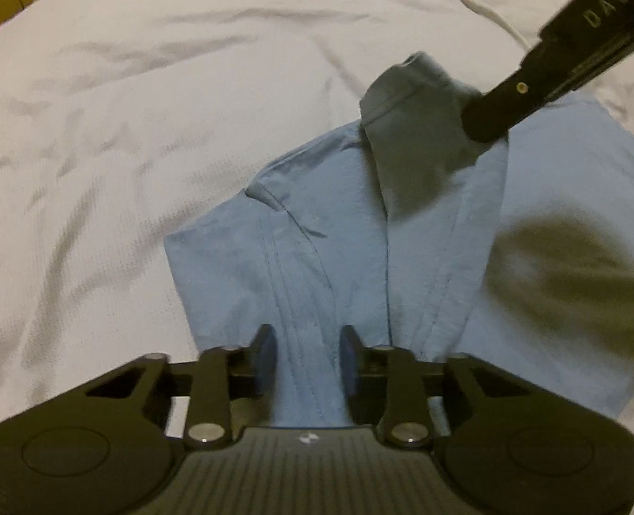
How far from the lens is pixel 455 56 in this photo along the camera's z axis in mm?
308

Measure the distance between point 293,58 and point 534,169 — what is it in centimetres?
25.1

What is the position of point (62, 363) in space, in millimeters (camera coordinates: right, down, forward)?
(-158, 67, 165)

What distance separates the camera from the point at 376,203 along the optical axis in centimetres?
20.5

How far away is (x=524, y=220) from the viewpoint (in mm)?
219

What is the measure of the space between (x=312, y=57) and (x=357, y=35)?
0.074m

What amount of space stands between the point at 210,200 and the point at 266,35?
245mm

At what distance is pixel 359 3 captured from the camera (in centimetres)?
37.0

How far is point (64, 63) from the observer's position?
28.8 centimetres

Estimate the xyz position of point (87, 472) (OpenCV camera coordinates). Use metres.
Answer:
(-0.041, 0.039, 0.043)

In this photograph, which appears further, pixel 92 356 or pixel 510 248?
pixel 510 248

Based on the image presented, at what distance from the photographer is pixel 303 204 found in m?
0.204

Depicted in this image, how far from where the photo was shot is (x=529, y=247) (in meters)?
0.207

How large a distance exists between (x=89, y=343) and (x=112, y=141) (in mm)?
175

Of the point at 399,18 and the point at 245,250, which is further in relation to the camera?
the point at 399,18

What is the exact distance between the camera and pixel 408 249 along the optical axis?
0.184 m

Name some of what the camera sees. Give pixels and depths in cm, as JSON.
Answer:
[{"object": "white bedsheet", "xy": [129, 148], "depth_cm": 24.6}, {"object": "blue shirt", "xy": [329, 250], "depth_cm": 19.3}]

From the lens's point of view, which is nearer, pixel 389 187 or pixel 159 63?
pixel 389 187
